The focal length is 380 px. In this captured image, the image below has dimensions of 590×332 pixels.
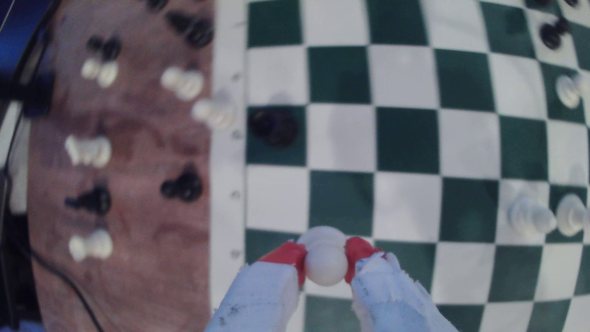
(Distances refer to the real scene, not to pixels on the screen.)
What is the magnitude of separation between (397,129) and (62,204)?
259 mm

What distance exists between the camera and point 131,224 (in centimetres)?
23.3

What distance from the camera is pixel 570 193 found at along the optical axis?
0.184 meters

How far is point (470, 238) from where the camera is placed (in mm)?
196

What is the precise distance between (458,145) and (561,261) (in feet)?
0.354

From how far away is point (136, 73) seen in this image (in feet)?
0.765

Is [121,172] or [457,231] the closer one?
[457,231]

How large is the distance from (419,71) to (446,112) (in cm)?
2.8

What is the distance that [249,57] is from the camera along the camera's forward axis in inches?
8.59

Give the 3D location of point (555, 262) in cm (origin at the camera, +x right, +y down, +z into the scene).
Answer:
(15.6, 5.7, 18.5)

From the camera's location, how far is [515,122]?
191 millimetres

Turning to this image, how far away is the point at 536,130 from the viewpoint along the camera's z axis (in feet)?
0.619

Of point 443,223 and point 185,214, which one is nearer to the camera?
point 443,223

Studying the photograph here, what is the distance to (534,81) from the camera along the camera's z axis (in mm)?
188

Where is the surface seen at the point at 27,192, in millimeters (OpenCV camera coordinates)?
(-266, 18, 256)

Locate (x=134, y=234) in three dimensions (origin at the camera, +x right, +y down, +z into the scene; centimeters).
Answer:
(-12.0, 4.1, 23.2)

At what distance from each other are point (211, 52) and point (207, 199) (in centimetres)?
9.2

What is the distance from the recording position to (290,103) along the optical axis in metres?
0.214

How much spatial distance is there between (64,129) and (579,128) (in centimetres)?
38.1

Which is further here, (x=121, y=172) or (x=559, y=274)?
(x=121, y=172)

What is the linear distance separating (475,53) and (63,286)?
361mm
